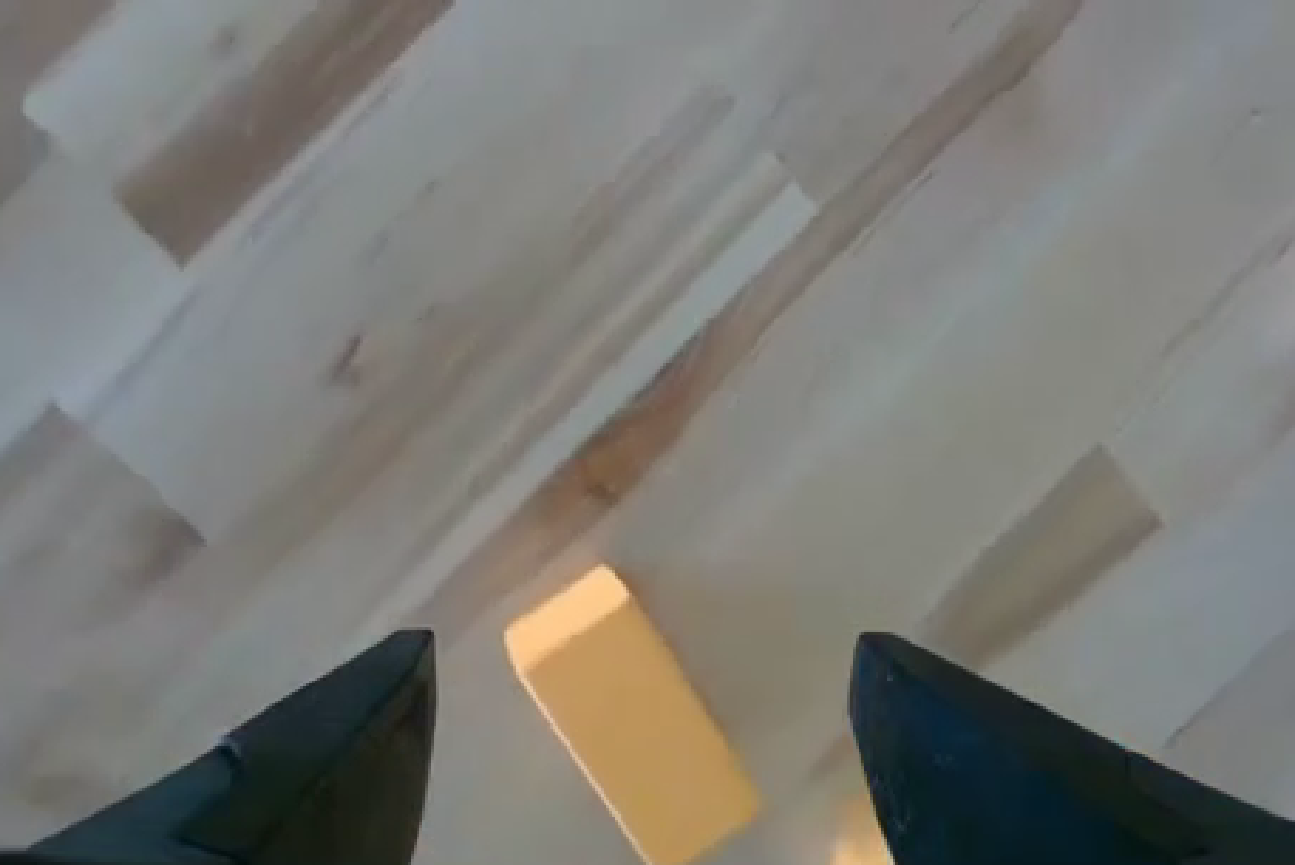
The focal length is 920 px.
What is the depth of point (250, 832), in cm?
6.1
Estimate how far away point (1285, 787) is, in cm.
26.0
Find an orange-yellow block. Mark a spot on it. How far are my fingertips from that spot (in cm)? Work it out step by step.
Where the fingertips would meet: at (661, 679), depth ≈ 11.0 cm
Orange-yellow block: at (599, 667), depth ≈ 19.1 cm
Ahead = object depth − fingertip depth = 19.1 − 11.0 = 8.1 cm
Right of the fingertips ≈ -0.5 cm
Down from the fingertips ≈ 1.2 cm
Total distance = √(ahead² + right² + down²) = √(8.1² + (-0.5)² + 1.2²) = 8.2 cm
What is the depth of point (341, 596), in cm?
20.9
